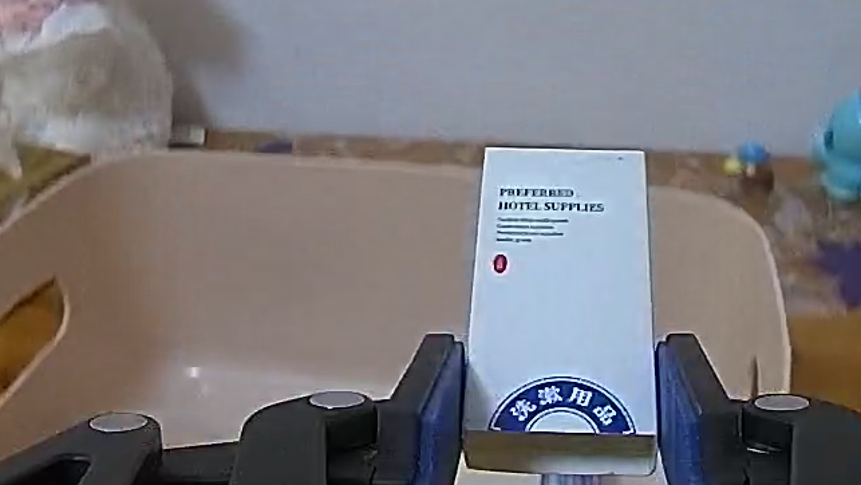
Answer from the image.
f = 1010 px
<question>If an object at the centre and the plush lamb were listed from left to right, would the plush lamb be listed before or after the centre object?</question>
<answer>before</answer>
<question>Which way should the wrist camera pan, right or left, to bring the plush lamb to the middle of the image?</question>
<answer>left</answer>
